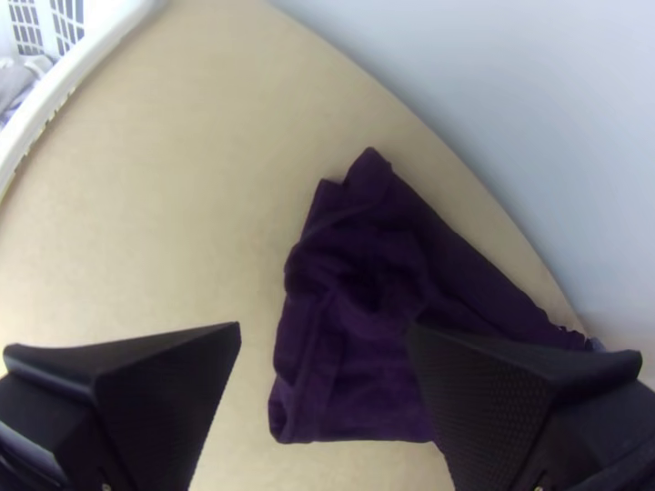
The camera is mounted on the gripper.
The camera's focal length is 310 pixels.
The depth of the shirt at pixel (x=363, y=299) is 22.0 cm.
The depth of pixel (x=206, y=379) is 8.1 cm.
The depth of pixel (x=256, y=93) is 21.5 cm.
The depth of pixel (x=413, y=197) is 26.8 cm.
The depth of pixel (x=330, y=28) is 34.4 cm.
